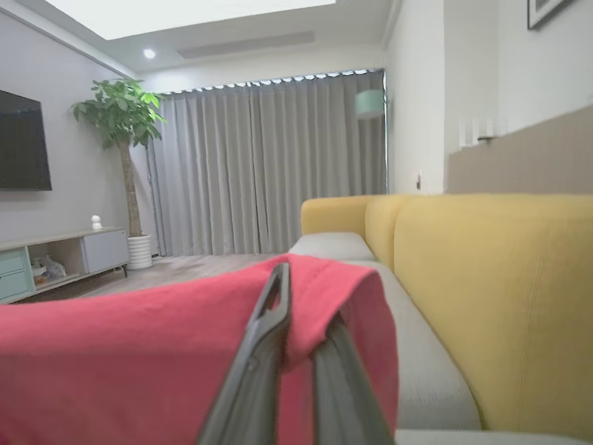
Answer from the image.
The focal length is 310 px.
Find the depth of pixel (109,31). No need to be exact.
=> 286 centimetres
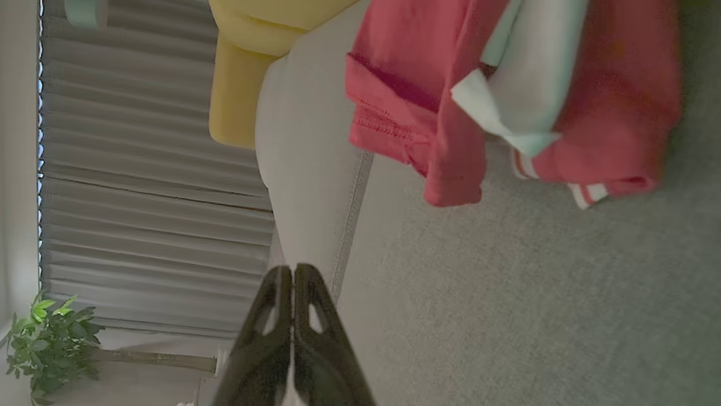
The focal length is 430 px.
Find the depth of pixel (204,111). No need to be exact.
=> 344 centimetres
